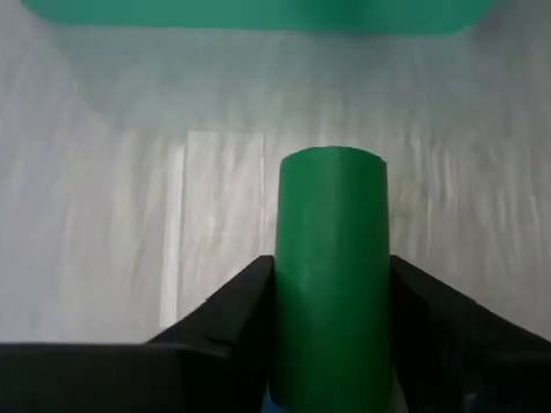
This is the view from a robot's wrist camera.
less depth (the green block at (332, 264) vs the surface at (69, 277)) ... The green block at (332, 264)
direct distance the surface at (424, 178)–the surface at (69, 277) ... 114 millimetres
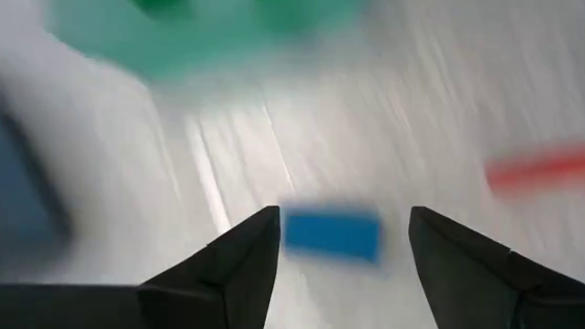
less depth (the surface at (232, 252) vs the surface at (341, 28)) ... The surface at (232, 252)
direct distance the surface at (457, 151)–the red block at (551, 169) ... 58 millimetres
